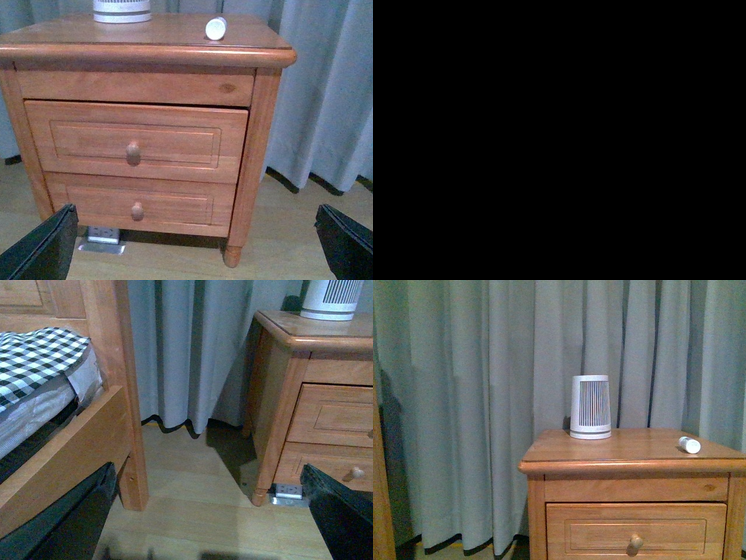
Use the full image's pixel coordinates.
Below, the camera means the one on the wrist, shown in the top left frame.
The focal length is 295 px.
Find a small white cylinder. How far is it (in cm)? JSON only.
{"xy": [216, 28], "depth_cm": 43.4}
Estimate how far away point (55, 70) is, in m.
0.461
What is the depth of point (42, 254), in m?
0.076
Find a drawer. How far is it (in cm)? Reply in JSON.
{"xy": [133, 142], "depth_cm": 50.9}
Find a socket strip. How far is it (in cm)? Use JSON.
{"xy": [102, 233], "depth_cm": 71.5}
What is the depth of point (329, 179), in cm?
89.8
